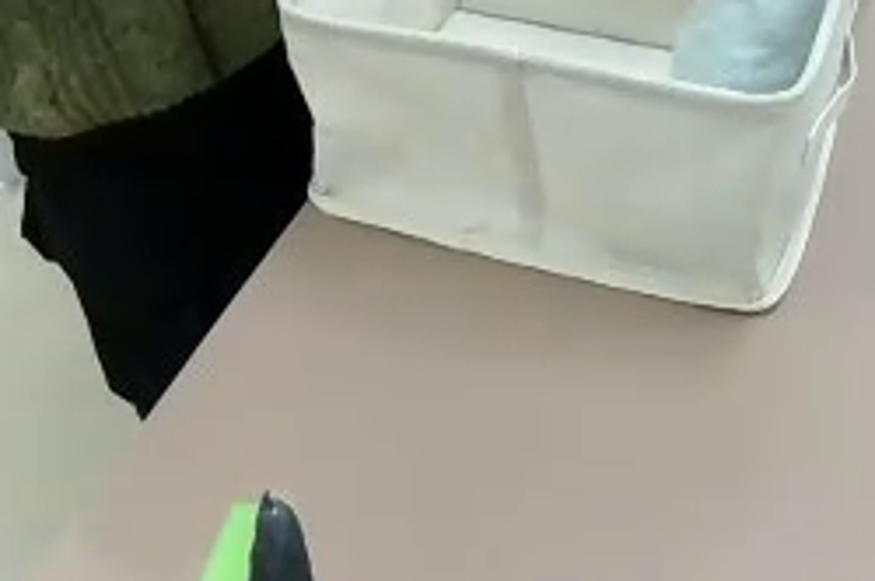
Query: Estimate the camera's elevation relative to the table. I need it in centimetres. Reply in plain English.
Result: The camera is 49.9 centimeters above the table.
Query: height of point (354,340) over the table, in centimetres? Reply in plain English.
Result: Measured up from the table, point (354,340) is at 0.0 centimeters.
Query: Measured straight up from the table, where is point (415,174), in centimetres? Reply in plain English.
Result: Point (415,174) is 4.9 centimeters above the table.
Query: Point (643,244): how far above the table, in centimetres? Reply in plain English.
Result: Relative to the table, the height of point (643,244) is 3.7 centimeters.
